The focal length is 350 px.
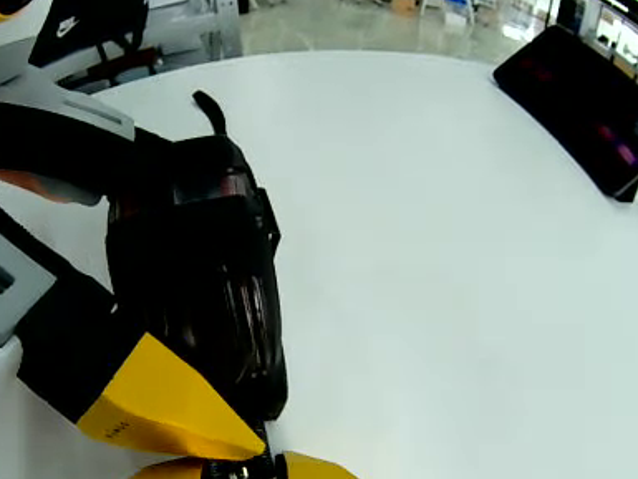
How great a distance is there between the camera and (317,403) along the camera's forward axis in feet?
0.456

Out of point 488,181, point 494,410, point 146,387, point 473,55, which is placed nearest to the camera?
point 146,387

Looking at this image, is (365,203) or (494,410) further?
(365,203)

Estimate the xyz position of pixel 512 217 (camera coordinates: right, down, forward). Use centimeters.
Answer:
(14.0, -1.9, 22.5)

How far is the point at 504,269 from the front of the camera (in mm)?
195

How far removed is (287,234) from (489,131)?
234mm

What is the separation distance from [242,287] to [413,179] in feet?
0.577

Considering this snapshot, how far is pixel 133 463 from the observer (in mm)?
110

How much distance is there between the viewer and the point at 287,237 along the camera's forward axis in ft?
0.647

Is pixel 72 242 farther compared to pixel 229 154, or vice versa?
pixel 72 242

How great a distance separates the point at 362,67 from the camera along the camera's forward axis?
1.217 feet

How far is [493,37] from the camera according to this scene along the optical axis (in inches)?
123.03

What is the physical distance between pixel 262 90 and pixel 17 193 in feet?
0.814

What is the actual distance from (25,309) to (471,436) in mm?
173

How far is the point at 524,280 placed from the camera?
19.0cm

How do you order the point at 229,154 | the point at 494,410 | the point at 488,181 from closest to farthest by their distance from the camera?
the point at 229,154, the point at 494,410, the point at 488,181

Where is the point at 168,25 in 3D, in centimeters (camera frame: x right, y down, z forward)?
(-34.4, -56.4, 72.0)

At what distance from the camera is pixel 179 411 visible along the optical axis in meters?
0.073

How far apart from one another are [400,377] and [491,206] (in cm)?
14.6

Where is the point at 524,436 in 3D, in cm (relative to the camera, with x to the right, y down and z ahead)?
(10.7, 8.9, 13.1)

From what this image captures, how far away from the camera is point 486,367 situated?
154 millimetres

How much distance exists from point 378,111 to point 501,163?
11.6 cm

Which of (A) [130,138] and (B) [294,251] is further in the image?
(B) [294,251]
